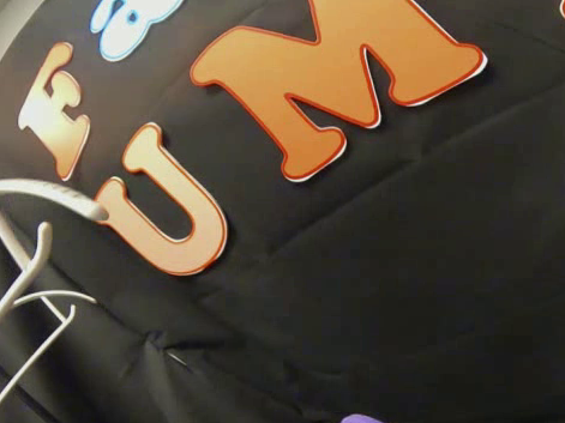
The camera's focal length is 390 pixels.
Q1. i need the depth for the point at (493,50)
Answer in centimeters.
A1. Close to 47.2 centimetres.

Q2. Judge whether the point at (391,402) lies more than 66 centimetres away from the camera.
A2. yes

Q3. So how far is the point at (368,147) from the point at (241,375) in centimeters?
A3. Straight line: 78.1 centimetres.

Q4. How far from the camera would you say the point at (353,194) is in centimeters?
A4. 64.2 centimetres or so.

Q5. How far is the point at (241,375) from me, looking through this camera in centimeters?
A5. 98.5 centimetres, roughly.

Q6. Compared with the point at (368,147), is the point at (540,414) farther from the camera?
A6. yes

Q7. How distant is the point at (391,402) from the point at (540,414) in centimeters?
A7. They're about 43.3 centimetres apart.

